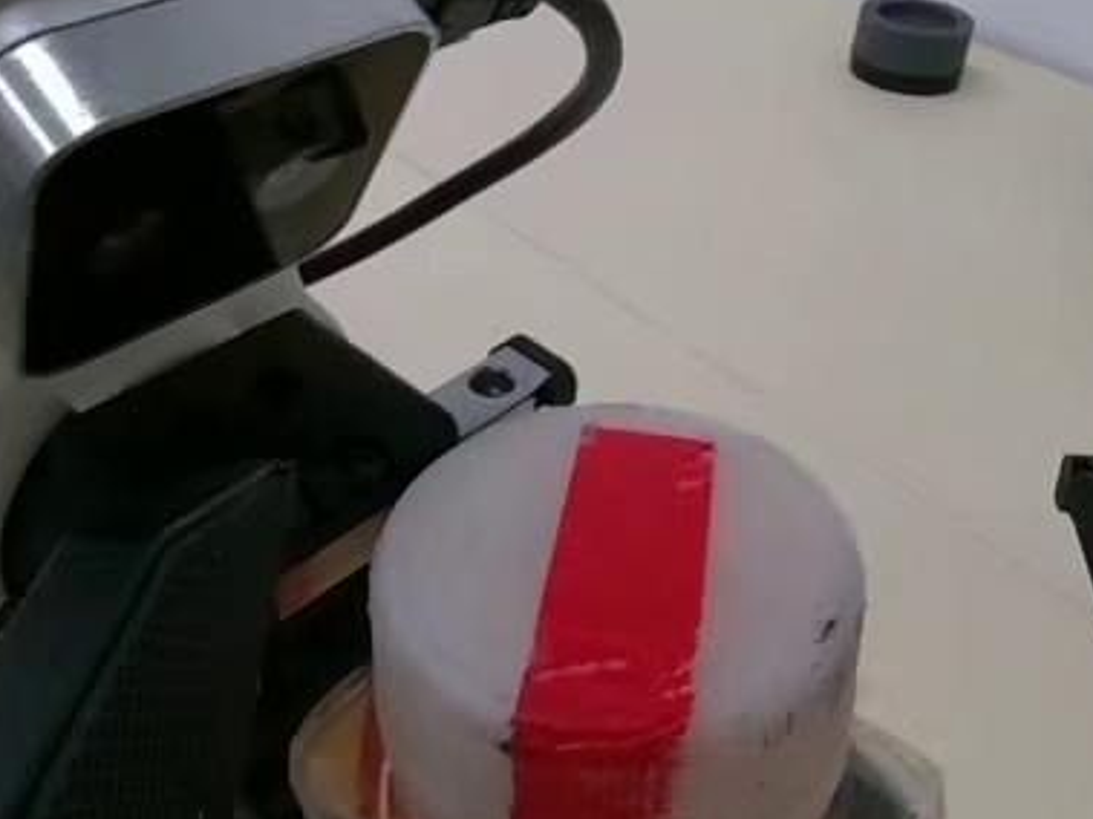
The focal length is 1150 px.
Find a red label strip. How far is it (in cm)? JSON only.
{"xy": [609, 684], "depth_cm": 9.1}
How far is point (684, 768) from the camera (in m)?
0.09
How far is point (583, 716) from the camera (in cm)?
8.9
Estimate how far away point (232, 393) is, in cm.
14.1
